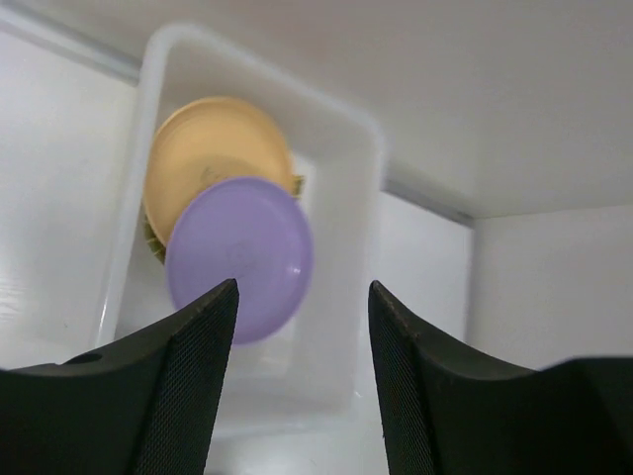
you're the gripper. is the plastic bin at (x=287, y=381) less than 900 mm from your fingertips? yes
